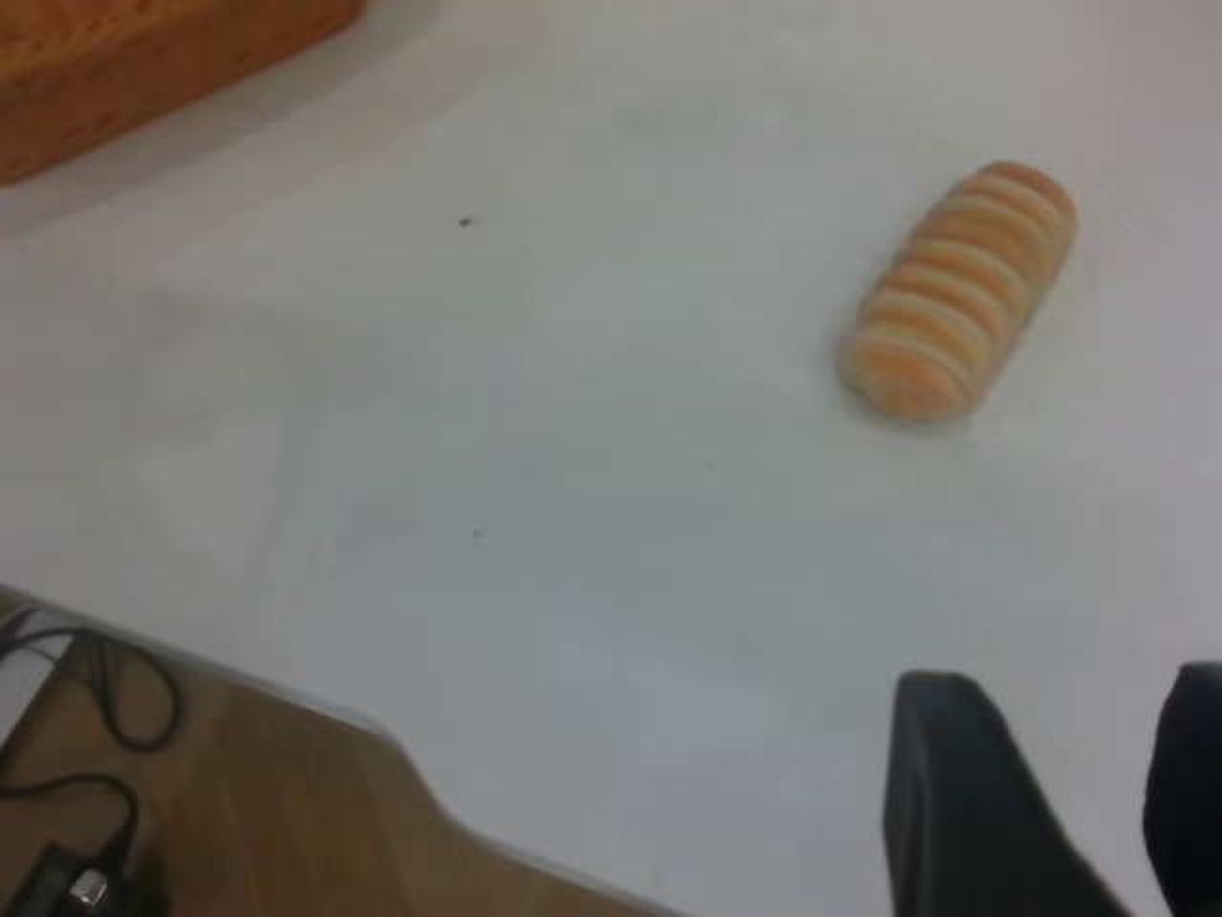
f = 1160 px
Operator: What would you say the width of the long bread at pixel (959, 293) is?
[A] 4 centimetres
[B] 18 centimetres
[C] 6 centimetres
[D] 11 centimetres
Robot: C
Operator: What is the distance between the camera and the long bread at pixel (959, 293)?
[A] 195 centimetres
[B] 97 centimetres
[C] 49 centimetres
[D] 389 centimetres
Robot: C
